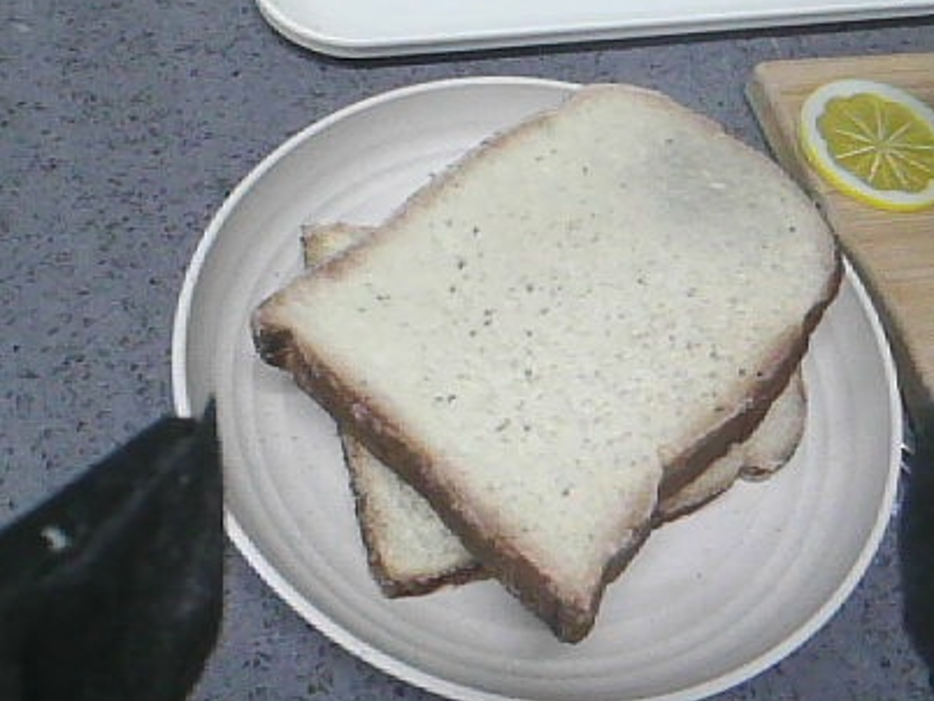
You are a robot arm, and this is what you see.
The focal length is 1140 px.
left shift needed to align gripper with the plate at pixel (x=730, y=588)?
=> no
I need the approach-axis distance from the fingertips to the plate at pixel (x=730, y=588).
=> Ignoring sideways offset, the plate at pixel (x=730, y=588) is ahead of the fingertips along the approach axis by 151 mm.
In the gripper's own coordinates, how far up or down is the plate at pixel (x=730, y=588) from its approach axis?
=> For the arm to point straight at the plate at pixel (x=730, y=588), its up/down shift in gripper coordinates is 124 mm down.
